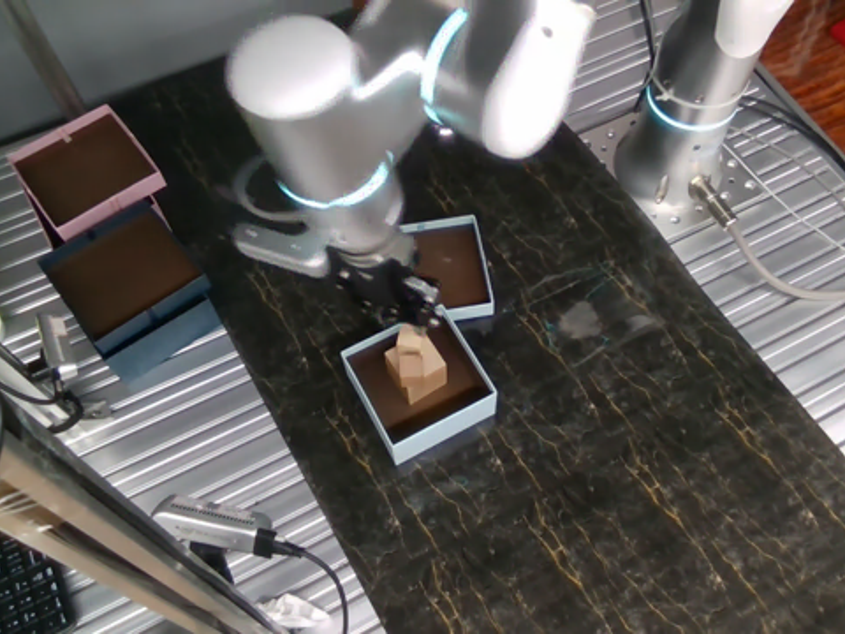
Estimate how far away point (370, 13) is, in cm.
63.5
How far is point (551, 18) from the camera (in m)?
0.600
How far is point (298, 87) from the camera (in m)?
0.569
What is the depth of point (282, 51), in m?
0.564
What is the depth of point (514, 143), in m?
0.635
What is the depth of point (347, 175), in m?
0.661
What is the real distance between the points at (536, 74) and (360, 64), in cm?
13.1
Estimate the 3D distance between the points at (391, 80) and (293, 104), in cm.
8.3
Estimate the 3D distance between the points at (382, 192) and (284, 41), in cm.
17.8
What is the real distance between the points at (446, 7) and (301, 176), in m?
0.176
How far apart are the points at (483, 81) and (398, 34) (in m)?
0.075
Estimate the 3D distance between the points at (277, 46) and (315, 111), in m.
0.052
